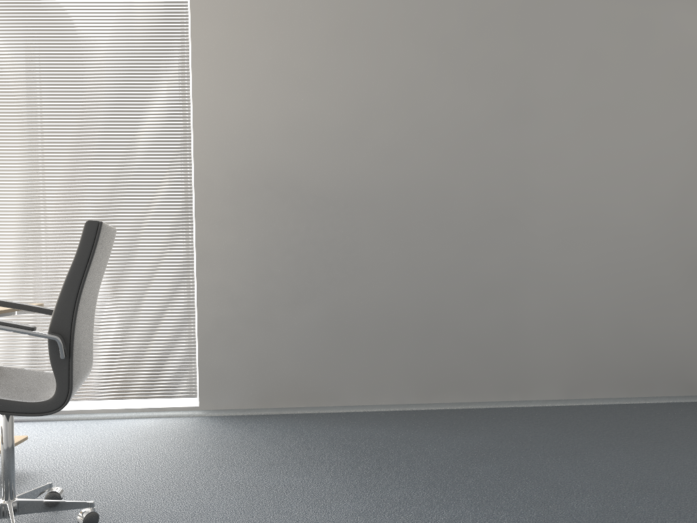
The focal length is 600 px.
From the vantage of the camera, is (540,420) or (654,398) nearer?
(540,420)

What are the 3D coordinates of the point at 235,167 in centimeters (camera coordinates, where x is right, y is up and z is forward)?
(-66, 55, 353)

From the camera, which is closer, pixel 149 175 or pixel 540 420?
pixel 540 420

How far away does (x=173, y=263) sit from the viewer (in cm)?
359

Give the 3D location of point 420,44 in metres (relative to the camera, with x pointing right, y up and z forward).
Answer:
(0.42, 1.28, 3.56)

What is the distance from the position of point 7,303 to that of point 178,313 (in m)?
1.38

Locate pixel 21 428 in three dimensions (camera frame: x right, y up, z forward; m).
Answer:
(-1.81, -0.92, 3.34)

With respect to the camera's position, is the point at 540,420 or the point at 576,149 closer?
the point at 540,420

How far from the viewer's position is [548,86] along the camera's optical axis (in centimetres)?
360

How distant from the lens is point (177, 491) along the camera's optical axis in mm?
2390

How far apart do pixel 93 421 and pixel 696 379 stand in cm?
357

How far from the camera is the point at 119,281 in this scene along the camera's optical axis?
3.58 m

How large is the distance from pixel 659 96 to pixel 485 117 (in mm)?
1065

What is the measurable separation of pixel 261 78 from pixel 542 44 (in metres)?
1.68

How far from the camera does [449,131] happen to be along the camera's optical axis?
3.57m

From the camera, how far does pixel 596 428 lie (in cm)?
311

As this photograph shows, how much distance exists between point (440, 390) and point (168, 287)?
1732mm

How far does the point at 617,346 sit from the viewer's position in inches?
143

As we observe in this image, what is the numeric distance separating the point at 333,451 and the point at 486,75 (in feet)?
7.57

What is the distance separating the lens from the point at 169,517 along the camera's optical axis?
2.15 metres

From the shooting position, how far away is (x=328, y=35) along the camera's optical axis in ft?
11.6
